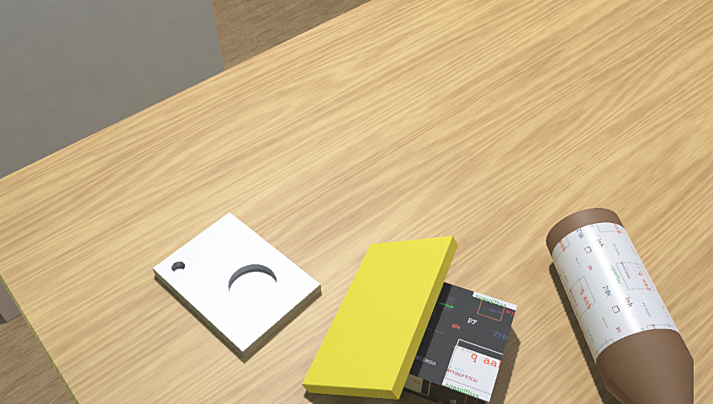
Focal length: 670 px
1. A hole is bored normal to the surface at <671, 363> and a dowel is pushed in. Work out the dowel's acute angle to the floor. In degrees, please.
roughly 64 degrees
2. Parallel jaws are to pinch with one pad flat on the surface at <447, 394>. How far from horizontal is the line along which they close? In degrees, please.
roughly 0 degrees
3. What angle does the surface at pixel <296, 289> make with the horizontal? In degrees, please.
roughly 0 degrees
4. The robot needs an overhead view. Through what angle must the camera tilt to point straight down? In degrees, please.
roughly 41 degrees
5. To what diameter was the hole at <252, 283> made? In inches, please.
roughly 1.5 in
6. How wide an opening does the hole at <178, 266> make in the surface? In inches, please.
roughly 0.4 in
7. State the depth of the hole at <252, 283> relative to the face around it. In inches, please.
roughly 0.3 in
